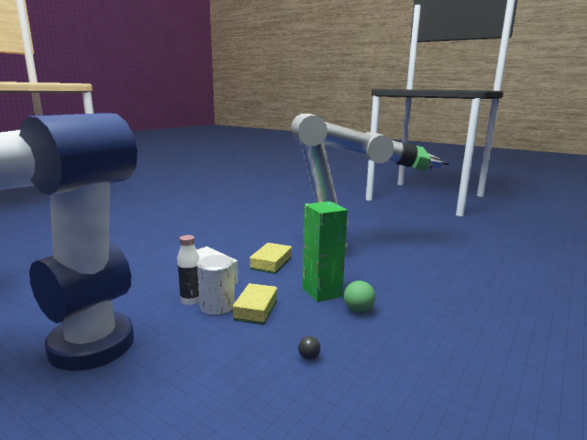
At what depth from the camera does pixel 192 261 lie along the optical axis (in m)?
0.866

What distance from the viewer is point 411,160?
3.728ft

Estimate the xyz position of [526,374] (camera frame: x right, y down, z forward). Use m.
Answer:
(0.392, 0.261, 0.689)

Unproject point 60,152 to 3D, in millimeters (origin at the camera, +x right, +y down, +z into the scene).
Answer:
(-304, -88, 533)

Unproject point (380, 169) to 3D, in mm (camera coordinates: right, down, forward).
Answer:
(526, -309, 2480)

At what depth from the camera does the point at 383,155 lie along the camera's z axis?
1117 millimetres

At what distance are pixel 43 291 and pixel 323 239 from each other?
51.7cm

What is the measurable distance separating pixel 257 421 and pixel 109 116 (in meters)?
0.498

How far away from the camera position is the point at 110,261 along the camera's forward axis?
69.5 centimetres

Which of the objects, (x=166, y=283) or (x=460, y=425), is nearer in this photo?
(x=460, y=425)

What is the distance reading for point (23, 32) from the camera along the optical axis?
158.2 cm

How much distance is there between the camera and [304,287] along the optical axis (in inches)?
37.96

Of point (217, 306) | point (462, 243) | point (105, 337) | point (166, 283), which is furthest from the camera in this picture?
point (462, 243)

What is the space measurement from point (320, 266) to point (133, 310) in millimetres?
409

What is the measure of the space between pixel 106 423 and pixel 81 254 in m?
0.251

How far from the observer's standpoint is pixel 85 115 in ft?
1.936

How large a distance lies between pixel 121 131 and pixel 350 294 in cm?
52.9

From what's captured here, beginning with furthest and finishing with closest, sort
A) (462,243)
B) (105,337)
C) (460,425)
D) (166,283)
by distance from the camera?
(462,243) > (166,283) > (105,337) > (460,425)

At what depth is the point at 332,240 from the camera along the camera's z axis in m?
0.880

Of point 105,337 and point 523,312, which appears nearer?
point 105,337

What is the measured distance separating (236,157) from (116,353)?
222.5cm

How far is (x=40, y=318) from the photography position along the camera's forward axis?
0.831 meters
